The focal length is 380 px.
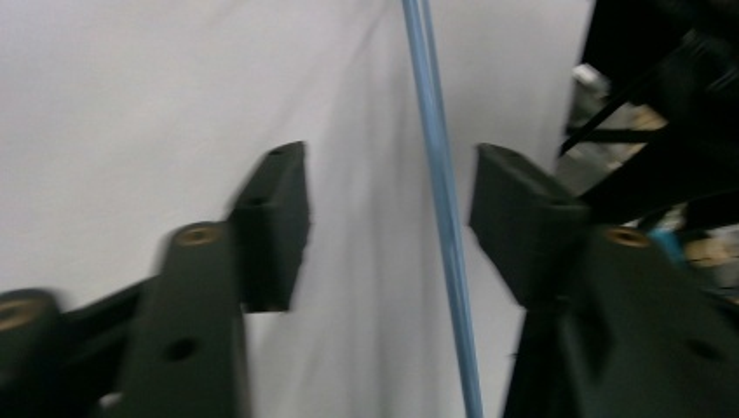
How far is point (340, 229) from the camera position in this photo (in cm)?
20.9

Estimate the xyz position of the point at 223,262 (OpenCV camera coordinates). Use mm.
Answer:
(-28, 10, 73)

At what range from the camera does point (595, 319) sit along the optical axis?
0.06 meters

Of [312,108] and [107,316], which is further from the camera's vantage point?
[312,108]

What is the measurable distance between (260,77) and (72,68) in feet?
0.29

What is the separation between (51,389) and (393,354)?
15.6 cm

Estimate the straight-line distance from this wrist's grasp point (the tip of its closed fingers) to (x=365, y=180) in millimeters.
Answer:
119

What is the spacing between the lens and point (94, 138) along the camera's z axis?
0.570 ft

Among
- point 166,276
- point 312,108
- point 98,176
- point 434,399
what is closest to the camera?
point 166,276

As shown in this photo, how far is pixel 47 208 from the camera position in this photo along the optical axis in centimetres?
15.7

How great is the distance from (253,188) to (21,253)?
12.5 centimetres

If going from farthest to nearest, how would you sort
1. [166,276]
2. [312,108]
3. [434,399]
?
[312,108], [434,399], [166,276]

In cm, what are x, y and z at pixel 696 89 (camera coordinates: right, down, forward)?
(25.1, -9.2, 28.9)

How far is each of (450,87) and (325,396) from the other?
22.6 centimetres

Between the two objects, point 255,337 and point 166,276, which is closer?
point 166,276

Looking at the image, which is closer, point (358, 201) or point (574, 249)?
point (574, 249)

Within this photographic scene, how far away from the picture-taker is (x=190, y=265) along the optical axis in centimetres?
7.1

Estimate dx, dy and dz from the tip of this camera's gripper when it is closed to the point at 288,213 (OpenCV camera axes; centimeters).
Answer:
(-2.5, 0.6, -1.2)

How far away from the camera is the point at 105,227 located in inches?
6.43

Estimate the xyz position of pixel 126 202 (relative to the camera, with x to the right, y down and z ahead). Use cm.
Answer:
(-11.0, -0.3, 17.0)

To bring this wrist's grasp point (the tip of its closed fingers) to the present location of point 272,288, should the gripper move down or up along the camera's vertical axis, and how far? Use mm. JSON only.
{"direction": "down", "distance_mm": 24}

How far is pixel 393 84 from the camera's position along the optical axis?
0.863ft

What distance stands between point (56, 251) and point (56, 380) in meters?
0.12

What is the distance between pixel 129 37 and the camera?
7.77 inches

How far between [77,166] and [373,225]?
145 mm

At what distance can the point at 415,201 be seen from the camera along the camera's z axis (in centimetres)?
23.6

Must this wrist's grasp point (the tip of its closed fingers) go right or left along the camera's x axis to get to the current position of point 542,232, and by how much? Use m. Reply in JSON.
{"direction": "right", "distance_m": 0.033}
